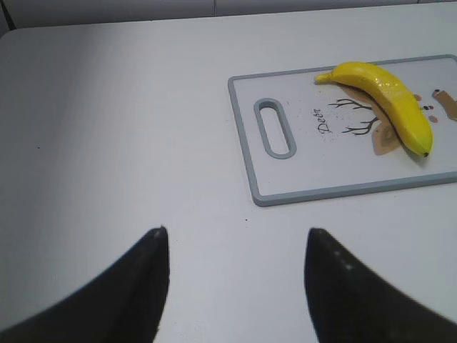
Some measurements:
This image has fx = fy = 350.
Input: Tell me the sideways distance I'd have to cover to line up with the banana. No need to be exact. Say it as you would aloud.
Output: right by eight inches
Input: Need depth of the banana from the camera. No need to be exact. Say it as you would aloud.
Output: eighteen inches
